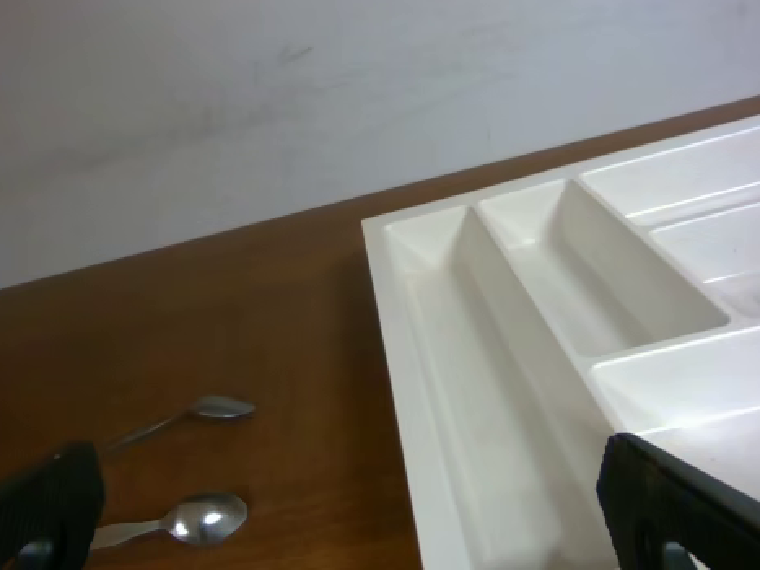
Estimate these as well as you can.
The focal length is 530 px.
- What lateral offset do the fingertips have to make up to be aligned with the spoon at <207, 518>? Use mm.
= left: 79
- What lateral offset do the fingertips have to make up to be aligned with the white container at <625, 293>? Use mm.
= right: 183
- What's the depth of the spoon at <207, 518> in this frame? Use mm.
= 281
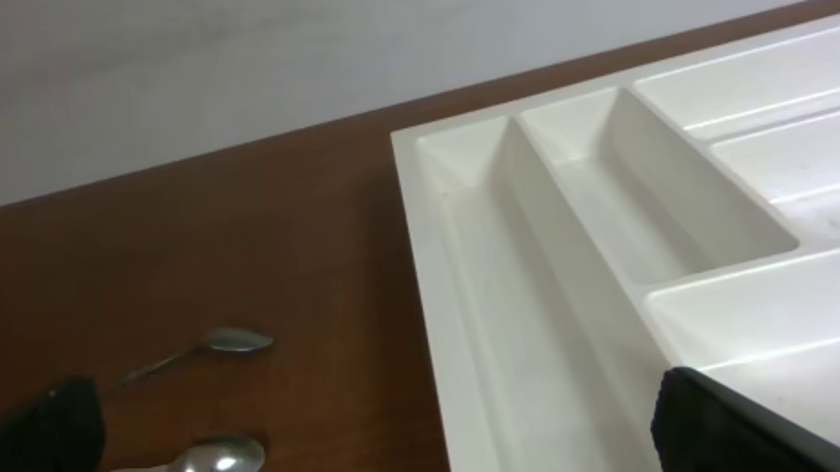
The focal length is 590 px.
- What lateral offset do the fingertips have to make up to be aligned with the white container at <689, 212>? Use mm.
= right: 183
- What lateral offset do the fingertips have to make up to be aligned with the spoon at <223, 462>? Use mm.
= left: 77
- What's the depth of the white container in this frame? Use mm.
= 349
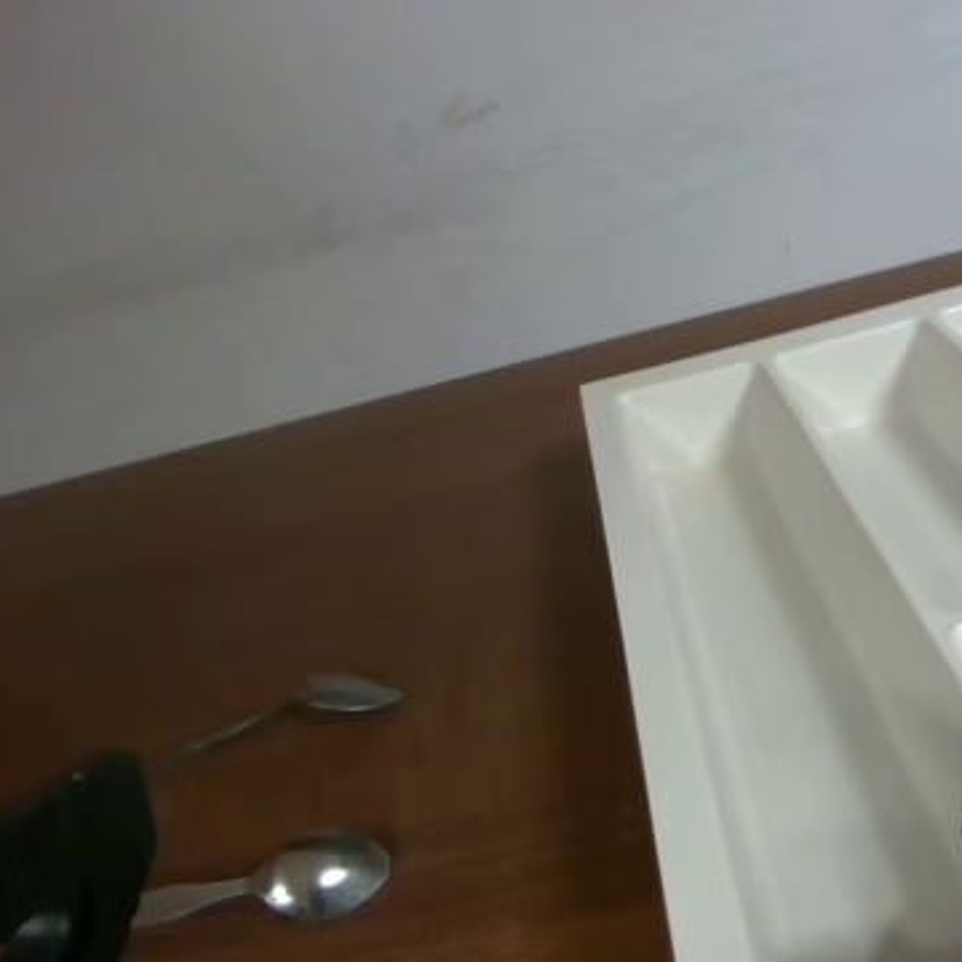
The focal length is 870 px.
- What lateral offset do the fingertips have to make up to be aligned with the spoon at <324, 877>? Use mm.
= left: 78
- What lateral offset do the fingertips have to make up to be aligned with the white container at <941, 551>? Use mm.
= right: 155
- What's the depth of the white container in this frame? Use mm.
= 358
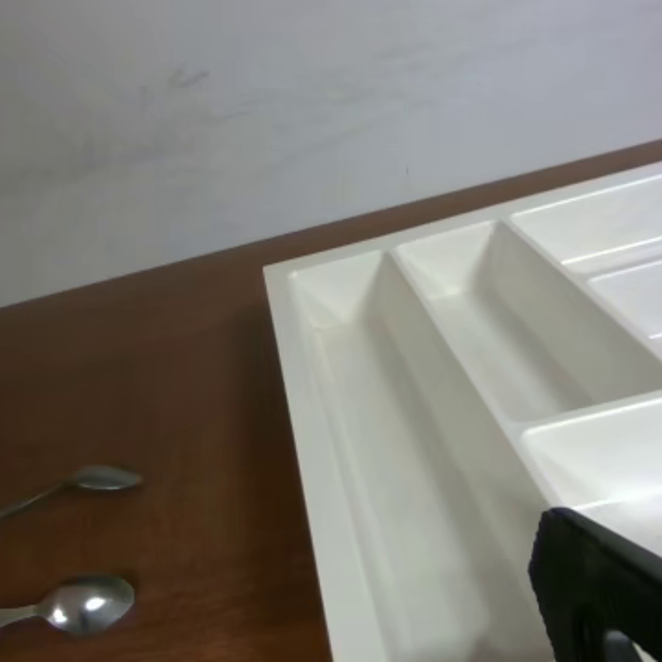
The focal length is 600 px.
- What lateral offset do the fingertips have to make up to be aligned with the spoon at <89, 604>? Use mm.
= left: 79
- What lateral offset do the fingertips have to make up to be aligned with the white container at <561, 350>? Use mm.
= right: 183
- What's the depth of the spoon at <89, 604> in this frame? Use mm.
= 281
